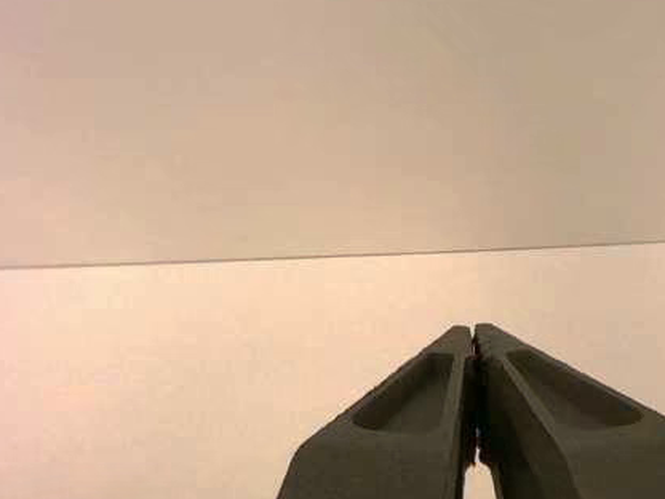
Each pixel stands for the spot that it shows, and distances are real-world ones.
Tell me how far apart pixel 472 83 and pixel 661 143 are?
0.182m

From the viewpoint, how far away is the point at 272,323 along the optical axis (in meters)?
0.701

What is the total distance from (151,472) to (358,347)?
0.674ft

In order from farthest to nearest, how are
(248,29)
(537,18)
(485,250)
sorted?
(485,250)
(248,29)
(537,18)

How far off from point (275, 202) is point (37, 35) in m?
0.265

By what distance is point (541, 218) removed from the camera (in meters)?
0.664

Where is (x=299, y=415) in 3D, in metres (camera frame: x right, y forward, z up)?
(-0.026, 0.606, -0.144)

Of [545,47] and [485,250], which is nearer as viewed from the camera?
[545,47]

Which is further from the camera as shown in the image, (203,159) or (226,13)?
(203,159)

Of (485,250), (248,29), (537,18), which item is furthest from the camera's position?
(485,250)

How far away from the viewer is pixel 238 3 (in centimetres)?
59.3

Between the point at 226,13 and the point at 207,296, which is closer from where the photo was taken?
the point at 226,13

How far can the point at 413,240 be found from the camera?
718mm

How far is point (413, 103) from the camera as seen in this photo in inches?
24.24

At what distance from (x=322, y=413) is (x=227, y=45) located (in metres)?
0.336

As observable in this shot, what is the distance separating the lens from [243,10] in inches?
23.46

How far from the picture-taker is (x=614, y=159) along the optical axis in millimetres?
604

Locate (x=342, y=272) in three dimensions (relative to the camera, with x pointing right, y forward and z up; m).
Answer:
(0.014, 0.735, -0.025)

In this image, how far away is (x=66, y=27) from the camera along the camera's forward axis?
648mm

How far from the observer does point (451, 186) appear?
2.176 ft

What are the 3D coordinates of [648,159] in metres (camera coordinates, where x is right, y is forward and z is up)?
(0.294, 0.596, 0.084)

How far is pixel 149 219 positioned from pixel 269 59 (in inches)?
10.00

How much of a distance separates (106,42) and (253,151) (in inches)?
6.38
